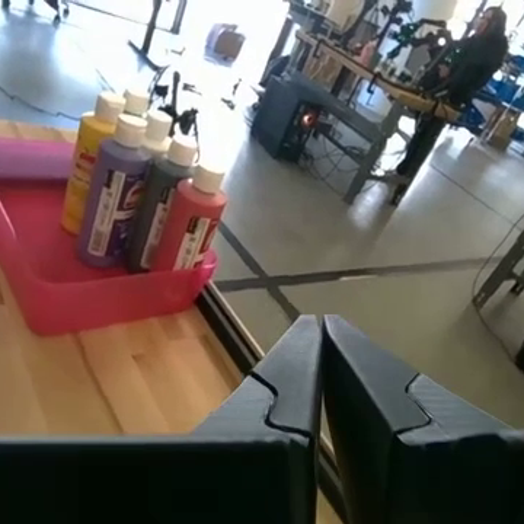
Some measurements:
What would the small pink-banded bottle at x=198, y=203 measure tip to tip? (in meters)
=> 0.107 meters
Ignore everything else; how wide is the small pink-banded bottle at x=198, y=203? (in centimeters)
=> 4.6 centimeters
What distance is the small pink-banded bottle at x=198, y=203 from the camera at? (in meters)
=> 0.440 meters
